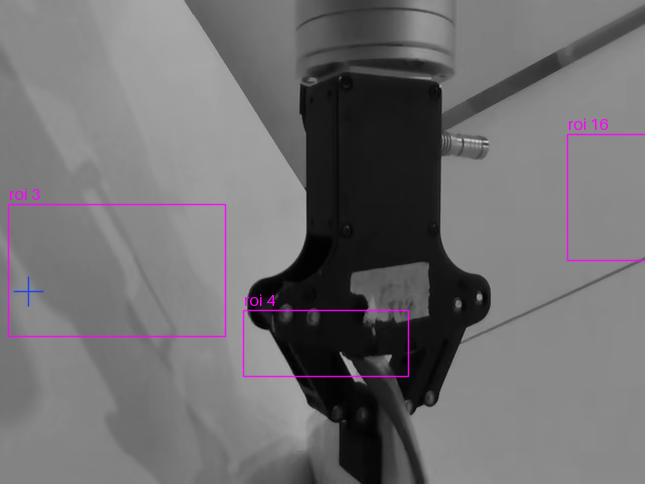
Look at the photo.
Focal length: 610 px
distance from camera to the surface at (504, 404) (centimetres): 47.8
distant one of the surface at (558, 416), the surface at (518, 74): surface at (518, 74)
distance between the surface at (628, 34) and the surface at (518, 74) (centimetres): 12.1
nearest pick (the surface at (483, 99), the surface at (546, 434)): surface at (546, 434)
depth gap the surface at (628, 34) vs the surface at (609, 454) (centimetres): 21.6
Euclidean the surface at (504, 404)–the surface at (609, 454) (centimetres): 7.9
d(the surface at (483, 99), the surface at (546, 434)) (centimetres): 36.6
